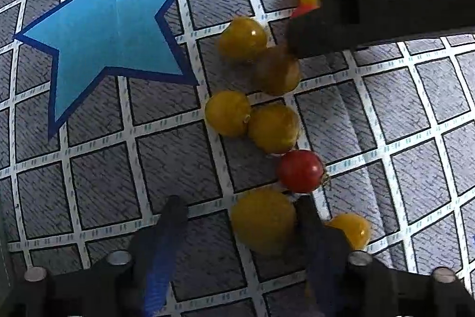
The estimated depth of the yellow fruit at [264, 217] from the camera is 11 cm.
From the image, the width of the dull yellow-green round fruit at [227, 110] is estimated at 2 cm.
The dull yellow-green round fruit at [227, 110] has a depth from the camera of 12 cm.
